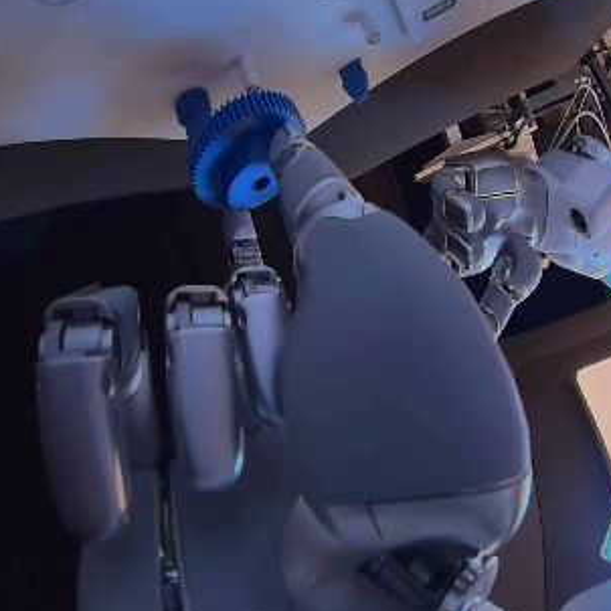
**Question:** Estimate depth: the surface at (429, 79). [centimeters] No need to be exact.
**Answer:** Somewhere near 25 centimeters.

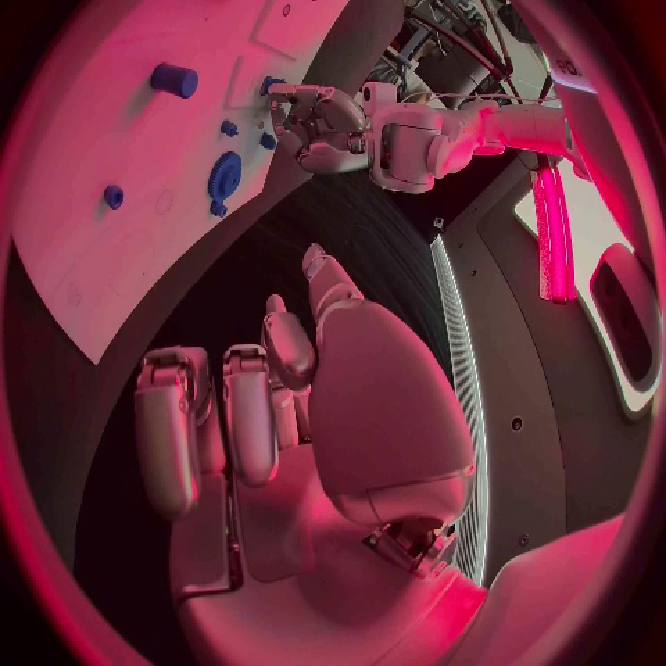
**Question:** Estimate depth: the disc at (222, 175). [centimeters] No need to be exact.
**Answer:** Somewhere near 19 centimeters.

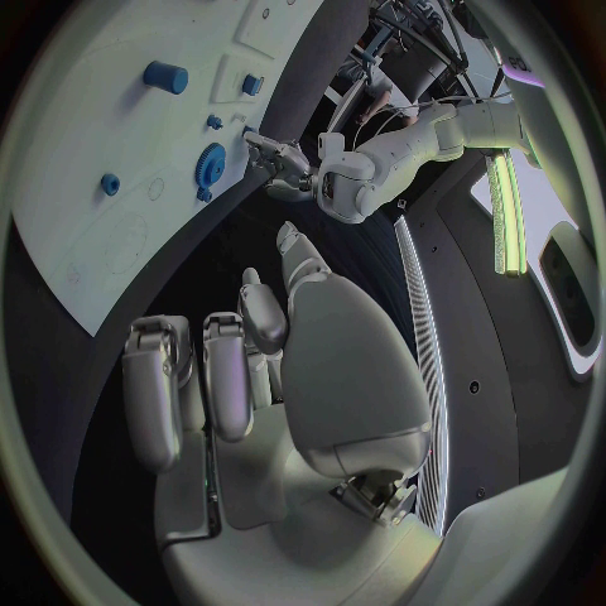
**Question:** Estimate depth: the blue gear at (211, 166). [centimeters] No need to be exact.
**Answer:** Somewhere near 20 centimeters.

